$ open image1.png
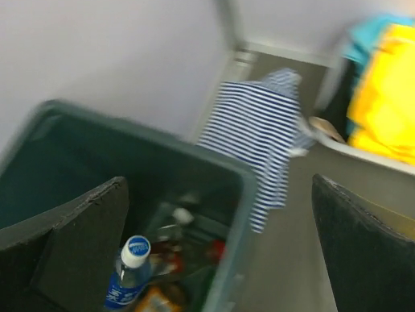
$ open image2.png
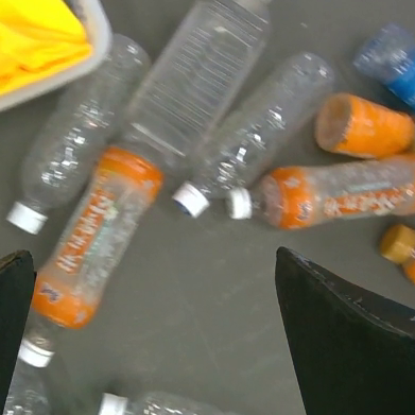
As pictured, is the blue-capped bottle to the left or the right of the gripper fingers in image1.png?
left

